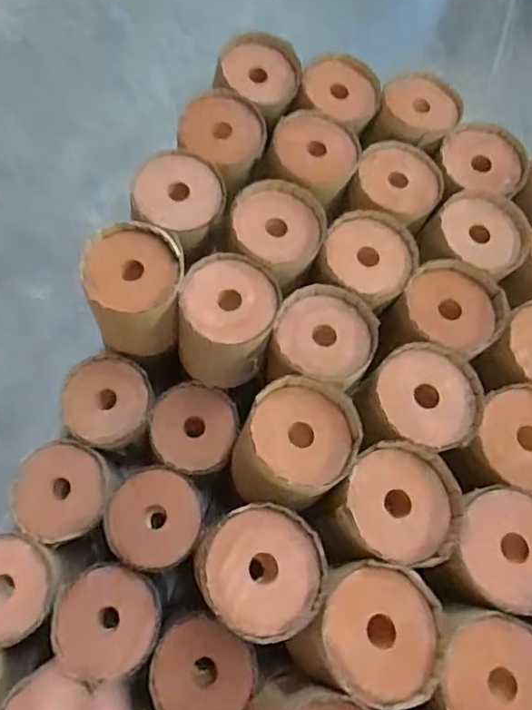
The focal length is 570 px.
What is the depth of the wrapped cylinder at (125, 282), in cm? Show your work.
Edge pixels: (131, 222), (131, 357)
Real size ≈ 12.2 cm
Size in the image = 357 - 222 = 135 px
Distance from the camera = focal length * real size / size in the image = 570 * 12.2 / 135 = 51.5 cm
